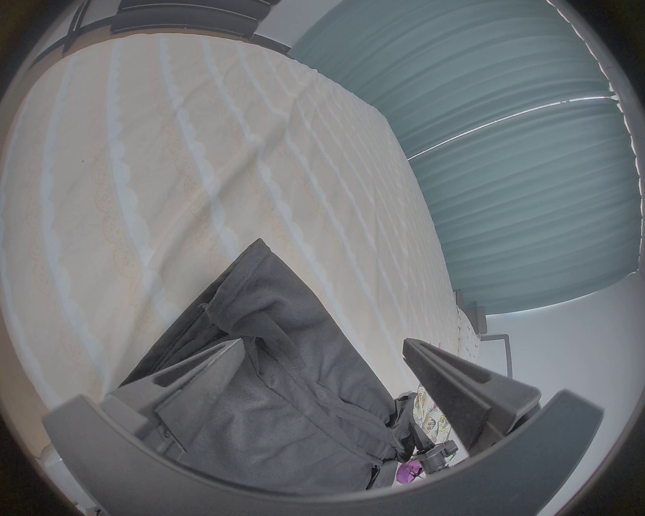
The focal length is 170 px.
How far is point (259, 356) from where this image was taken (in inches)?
5.44

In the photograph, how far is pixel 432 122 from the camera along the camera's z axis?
969mm

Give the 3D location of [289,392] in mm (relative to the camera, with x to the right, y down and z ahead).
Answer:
(-32, 133, 146)

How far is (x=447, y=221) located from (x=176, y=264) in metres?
1.668

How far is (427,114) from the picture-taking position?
96.6cm

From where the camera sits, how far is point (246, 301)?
0.142 metres

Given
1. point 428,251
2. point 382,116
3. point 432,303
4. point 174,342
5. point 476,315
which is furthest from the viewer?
point 476,315

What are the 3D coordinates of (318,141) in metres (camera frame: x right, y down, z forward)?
(-0.006, -0.220, 0.291)

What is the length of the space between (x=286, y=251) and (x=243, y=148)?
136 mm

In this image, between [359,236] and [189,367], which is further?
[359,236]

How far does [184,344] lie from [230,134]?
0.224 metres

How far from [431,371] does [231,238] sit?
0.177 meters

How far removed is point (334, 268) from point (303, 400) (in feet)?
0.553

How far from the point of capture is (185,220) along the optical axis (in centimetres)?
12.2

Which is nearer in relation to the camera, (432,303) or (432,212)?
(432,303)

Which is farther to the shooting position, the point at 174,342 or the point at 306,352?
the point at 306,352

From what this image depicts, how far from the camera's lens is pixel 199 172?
138 millimetres

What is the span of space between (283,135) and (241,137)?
0.245 feet

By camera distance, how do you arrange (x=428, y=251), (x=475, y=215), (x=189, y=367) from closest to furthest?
(x=189, y=367)
(x=428, y=251)
(x=475, y=215)

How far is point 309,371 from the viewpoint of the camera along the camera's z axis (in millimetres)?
167

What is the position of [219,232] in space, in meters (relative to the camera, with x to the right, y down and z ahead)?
(-0.094, -0.023, 0.146)

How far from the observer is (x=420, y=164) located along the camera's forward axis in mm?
1185

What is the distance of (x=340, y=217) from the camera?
280 mm
